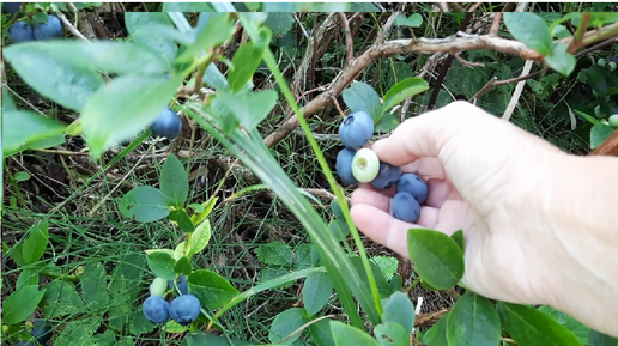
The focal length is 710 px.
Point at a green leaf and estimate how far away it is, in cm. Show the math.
Position in the image: (108, 56)
Opposite edges: (41, 47), (170, 65)
Size in the image = sqrt((170 - 41)**2 + (65 - 47)**2) = 130 px
Real size ~ 3.6 cm
Depth = focal length * real size / size in the image = 710 * 3.6 / 130 = 19.7 cm
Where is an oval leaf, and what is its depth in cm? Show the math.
Position in the image: (435, 258)
Opposite edges: (411, 229), (456, 283)
Size in the image = sqrt((456 - 411)**2 + (283 - 229)**2) = 70 px
Real size ~ 2.7 cm
Depth = focal length * real size / size in the image = 710 * 2.7 / 70 = 27.4 cm
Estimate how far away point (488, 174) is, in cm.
29.3
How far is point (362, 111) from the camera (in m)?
0.291
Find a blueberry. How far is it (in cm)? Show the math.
Position in the image: (356, 129)
Opposite edges: (345, 145), (368, 114)
Size in the image = sqrt((368 - 345)**2 + (145 - 114)**2) = 39 px
Real size ~ 1.6 cm
Depth = focal length * real size / size in the image = 710 * 1.6 / 39 = 29.1 cm
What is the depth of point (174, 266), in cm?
31.0
